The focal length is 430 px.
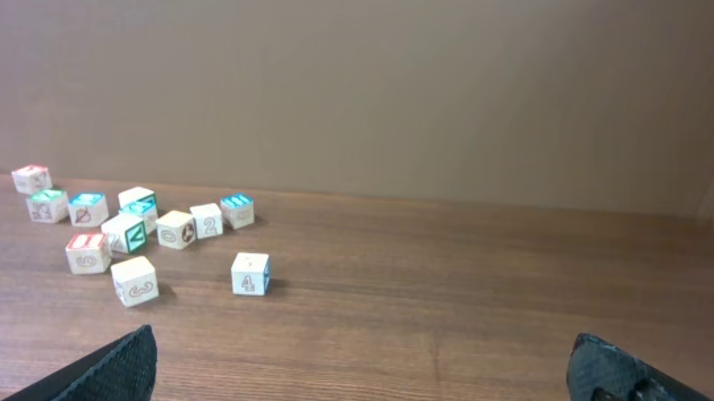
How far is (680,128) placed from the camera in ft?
1.936

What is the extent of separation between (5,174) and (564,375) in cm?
76.4

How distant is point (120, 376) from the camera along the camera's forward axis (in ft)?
0.270

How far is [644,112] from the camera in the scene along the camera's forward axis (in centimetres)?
58.1

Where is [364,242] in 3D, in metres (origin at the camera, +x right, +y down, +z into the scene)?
(0.010, 0.050, 0.519)

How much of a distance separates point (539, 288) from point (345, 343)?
8.79 inches

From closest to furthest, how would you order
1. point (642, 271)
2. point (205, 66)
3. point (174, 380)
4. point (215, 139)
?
point (174, 380), point (642, 271), point (205, 66), point (215, 139)

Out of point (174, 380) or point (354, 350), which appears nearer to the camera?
point (174, 380)

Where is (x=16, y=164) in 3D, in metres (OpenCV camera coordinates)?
(-0.506, -0.054, 0.637)

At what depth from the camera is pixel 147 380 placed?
9.3 cm

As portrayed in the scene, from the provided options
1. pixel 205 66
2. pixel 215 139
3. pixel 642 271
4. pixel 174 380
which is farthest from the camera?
pixel 215 139

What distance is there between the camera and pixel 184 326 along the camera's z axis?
1.211 ft

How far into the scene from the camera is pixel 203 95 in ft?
1.924

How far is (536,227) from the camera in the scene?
0.579 m

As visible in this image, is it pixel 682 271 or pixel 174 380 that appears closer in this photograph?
pixel 174 380

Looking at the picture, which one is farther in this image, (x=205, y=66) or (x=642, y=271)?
(x=205, y=66)

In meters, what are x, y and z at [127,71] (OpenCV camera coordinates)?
(-0.309, -0.173, 0.575)

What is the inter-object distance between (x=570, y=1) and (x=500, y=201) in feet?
0.922

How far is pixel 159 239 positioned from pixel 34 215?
16.6 centimetres

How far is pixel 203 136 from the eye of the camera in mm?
612

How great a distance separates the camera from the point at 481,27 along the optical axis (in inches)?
21.26

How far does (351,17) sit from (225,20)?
162mm

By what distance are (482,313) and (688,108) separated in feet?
1.461
